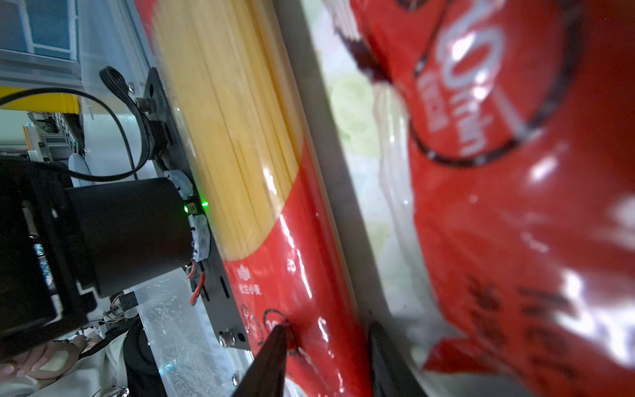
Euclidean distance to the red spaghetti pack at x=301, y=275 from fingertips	0.032 m
